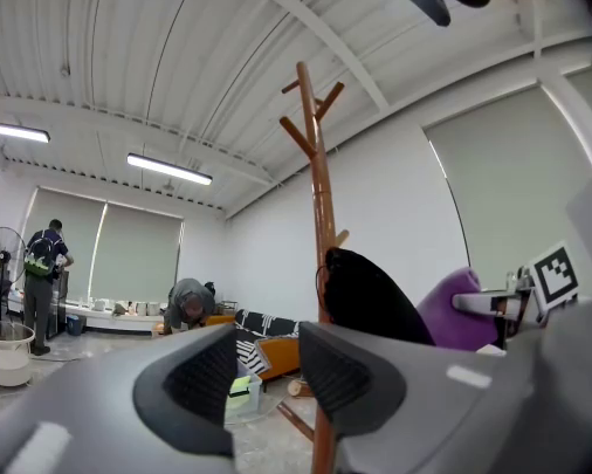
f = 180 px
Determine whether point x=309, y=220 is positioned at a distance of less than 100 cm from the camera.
no

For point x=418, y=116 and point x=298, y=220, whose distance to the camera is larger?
point x=298, y=220

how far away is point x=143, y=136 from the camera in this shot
around 145 cm

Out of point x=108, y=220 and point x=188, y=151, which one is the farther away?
point x=108, y=220

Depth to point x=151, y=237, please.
around 284 cm

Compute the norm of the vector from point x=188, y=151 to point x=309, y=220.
around 178 cm

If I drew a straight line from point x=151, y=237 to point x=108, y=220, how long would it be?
around 95 cm

